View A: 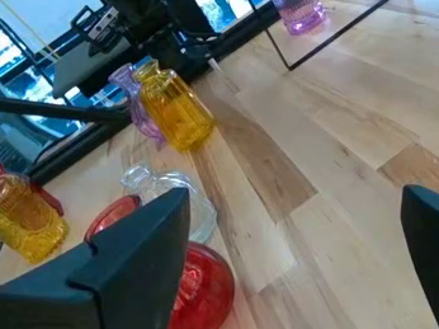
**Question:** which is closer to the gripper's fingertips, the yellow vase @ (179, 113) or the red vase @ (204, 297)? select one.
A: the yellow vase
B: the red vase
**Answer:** B

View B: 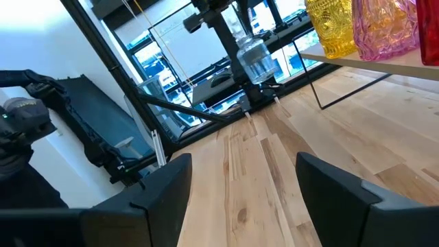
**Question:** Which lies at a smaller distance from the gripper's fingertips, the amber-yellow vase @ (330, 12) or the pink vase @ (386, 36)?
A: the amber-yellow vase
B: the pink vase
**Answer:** B

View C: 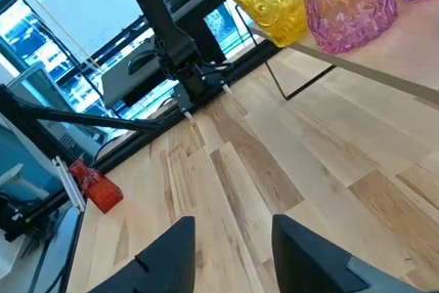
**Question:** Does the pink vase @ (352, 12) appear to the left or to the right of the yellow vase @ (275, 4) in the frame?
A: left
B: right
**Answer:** B

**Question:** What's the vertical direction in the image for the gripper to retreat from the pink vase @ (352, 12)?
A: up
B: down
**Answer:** B

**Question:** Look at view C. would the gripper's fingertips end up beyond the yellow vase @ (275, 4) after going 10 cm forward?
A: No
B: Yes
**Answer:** A

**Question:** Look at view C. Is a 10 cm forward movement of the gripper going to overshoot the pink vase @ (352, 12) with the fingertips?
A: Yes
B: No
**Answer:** B

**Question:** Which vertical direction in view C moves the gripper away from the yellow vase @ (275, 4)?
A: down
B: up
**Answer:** A

